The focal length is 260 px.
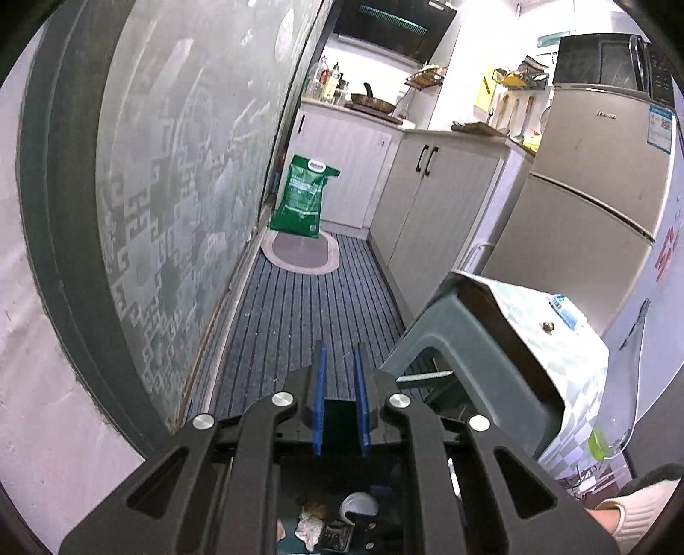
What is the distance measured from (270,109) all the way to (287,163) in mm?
741

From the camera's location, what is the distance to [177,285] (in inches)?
11.67

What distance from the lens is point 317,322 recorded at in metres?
0.85

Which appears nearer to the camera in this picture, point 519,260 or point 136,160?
point 136,160

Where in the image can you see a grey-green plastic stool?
(448, 338)

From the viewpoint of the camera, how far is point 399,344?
39.2 cm

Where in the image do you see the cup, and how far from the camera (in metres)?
[360,503], 0.247 metres

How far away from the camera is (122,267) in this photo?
0.520 ft

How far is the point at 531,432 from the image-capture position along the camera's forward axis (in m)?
0.17

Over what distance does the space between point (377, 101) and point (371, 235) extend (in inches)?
33.97

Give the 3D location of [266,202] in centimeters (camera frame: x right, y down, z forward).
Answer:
(-38.7, -42.5, 130.3)

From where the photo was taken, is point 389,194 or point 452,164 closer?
point 452,164

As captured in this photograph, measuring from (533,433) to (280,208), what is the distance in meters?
1.36

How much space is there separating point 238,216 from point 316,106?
93.6 cm

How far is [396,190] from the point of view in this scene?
126.0 cm

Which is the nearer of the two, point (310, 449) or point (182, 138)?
point (310, 449)

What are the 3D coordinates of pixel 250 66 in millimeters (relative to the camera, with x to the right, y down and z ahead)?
(-143, -347, 296)

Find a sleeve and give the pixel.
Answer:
(637,508)

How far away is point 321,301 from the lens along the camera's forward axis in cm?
95.1

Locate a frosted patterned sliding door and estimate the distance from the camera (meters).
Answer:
(180,170), 0.225 meters

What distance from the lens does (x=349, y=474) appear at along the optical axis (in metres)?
0.40
